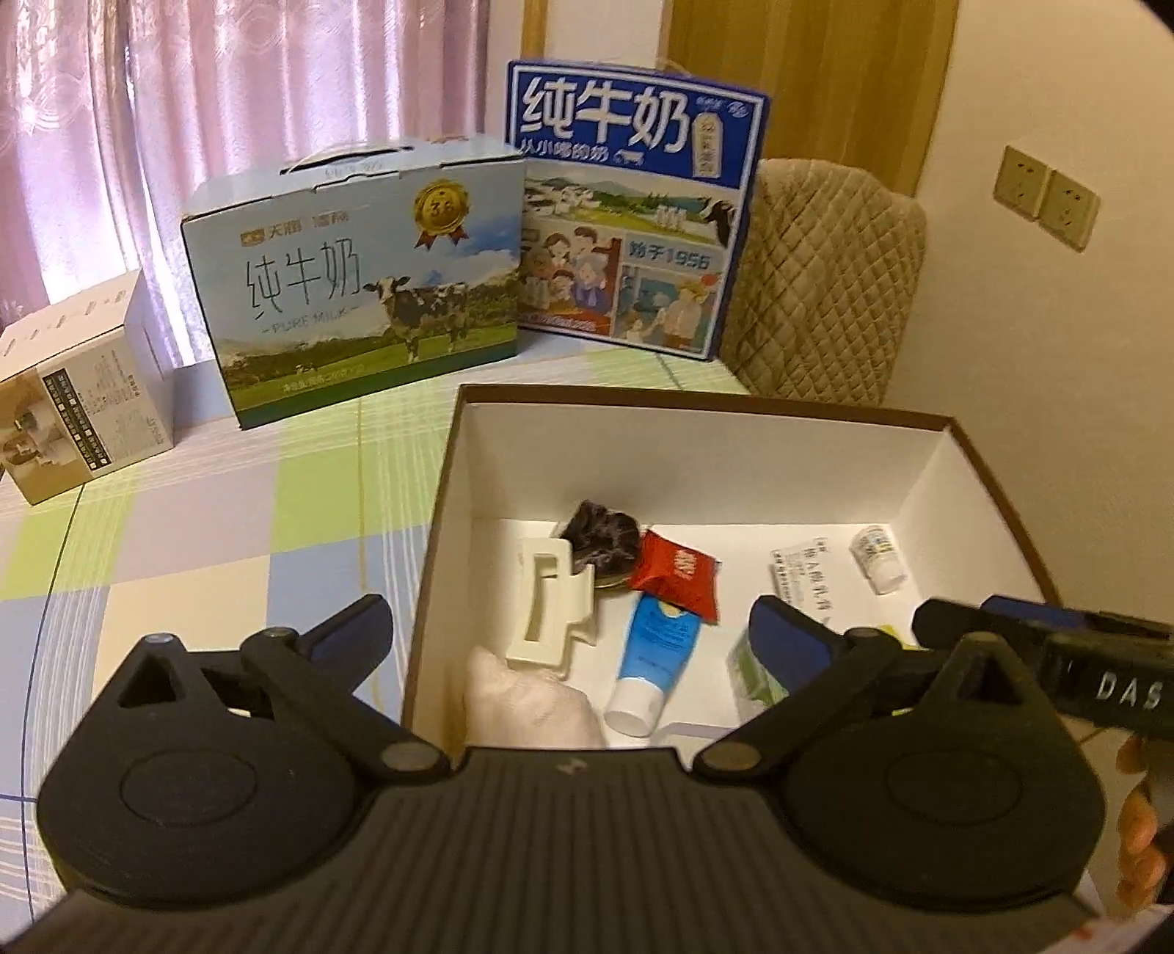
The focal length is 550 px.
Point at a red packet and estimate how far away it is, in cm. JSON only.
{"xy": [675, 571], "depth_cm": 32.2}
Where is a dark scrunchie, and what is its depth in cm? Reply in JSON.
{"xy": [602, 539], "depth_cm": 33.8}
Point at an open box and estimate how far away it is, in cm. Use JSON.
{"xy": [953, 470], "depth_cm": 32.3}
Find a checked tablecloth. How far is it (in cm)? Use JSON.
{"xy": [220, 529], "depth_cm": 35.0}
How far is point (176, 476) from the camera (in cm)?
37.8
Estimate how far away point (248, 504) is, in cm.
37.0
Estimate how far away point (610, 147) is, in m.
0.417
